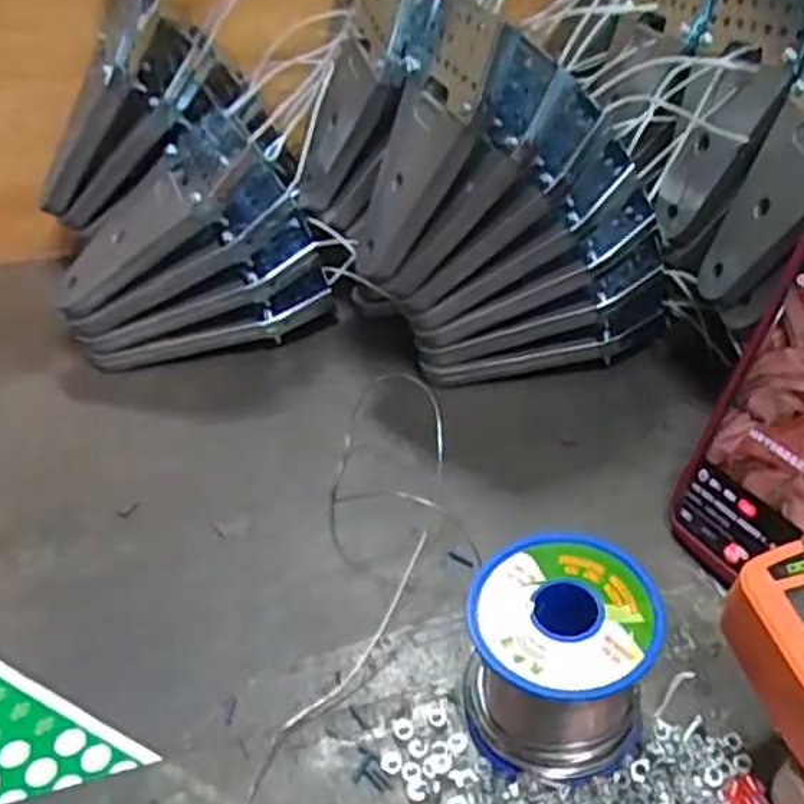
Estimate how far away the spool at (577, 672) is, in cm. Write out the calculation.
Opposite edges: (564, 532), (564, 781)
Physical size ≈ 9.0 cm
Apparent size = 781 - 532 = 249 px
Focal length ≈ 850 px
Distance = focal length * physical size / apparent size = 850 * 9.0 / 249 = 30.7 cm
